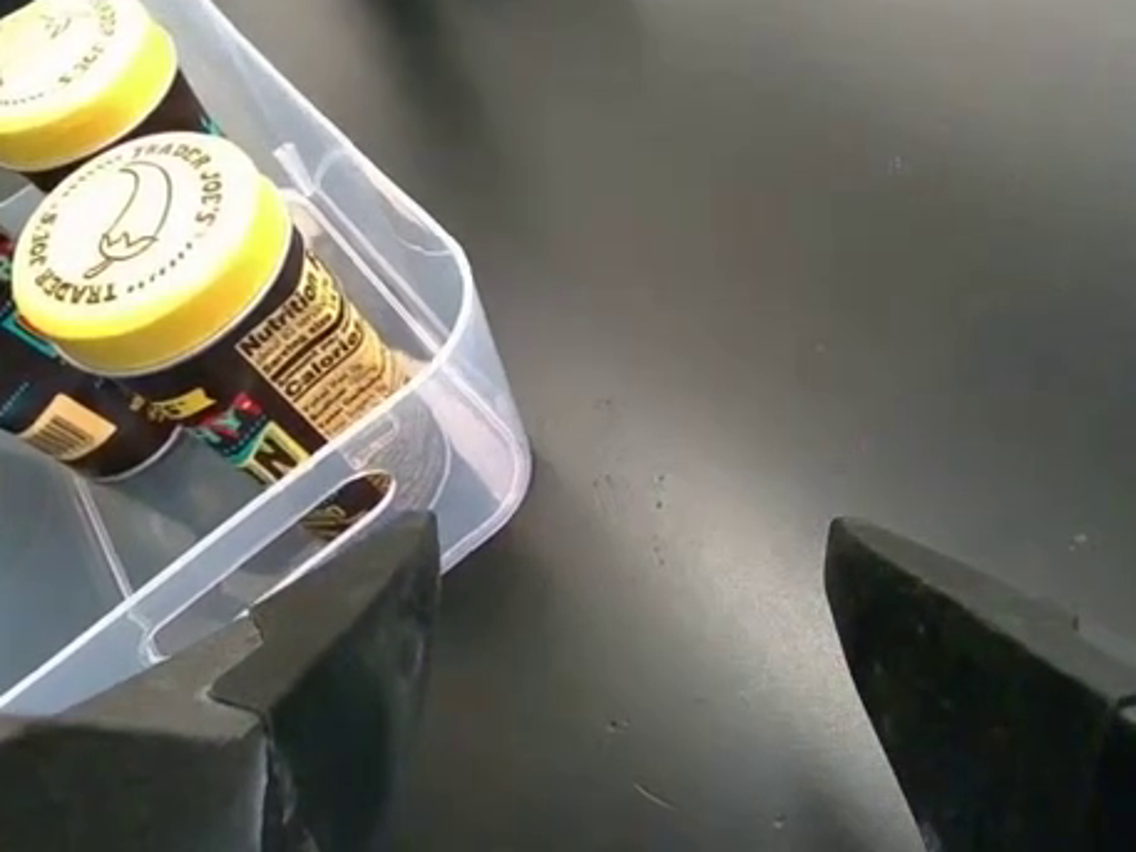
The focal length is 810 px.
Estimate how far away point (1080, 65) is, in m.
0.26
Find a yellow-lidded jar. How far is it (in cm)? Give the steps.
Location: (180, 291)
Opposite edges: (110, 376), (298, 234)
Size in pixels = √((298 - 110)² + (376 - 234)²) = 236 px
True size ≈ 4.3 cm
Distance = focal length × true size / size in pixels = 810 × 4.3 / 236 = 14.8 cm
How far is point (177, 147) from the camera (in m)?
0.15
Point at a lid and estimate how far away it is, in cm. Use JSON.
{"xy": [63, 73], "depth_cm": 17.7}
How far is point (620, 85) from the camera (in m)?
0.31
